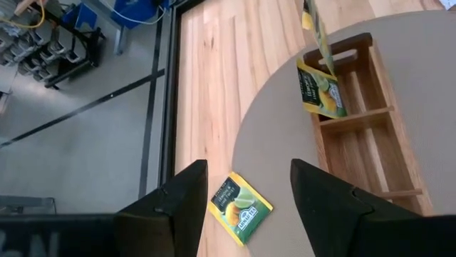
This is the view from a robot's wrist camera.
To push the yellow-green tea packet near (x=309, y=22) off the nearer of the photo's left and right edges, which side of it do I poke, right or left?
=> left
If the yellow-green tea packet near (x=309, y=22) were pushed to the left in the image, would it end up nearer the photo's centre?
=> yes
